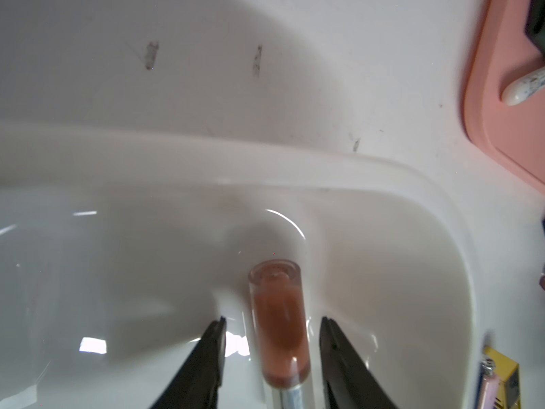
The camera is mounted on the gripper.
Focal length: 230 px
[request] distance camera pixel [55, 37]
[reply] Somewhere near 71 millimetres.
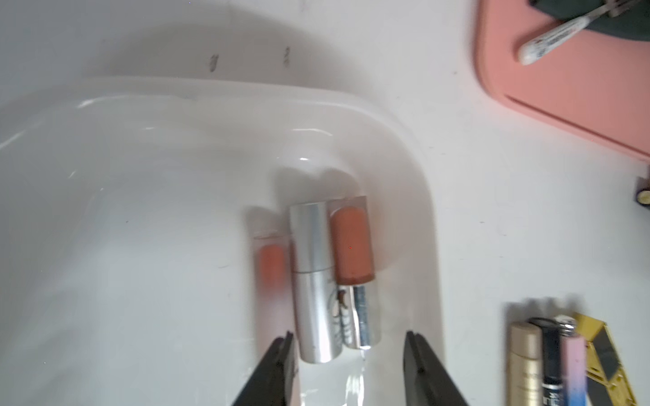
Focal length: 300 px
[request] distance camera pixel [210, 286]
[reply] Somewhere near 164 millimetres.
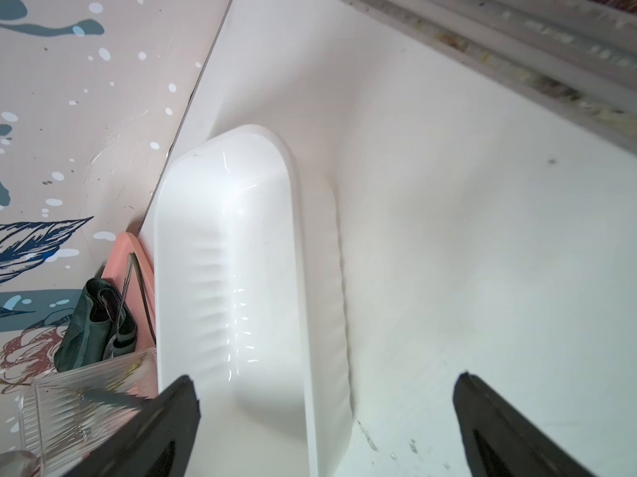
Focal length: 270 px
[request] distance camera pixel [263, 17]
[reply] Somewhere near 262 millimetres.
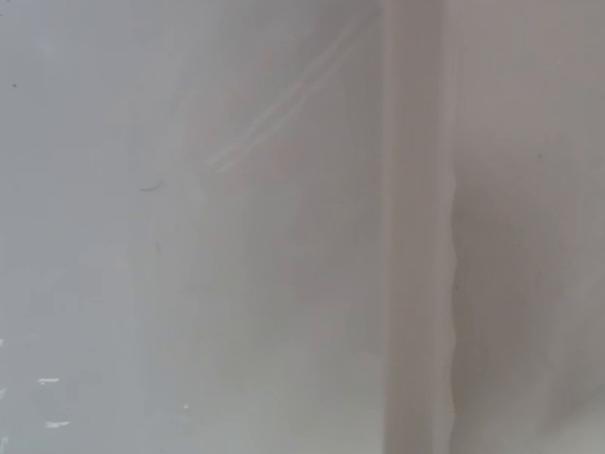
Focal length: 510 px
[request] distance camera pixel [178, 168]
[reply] Somewhere near 149 millimetres.
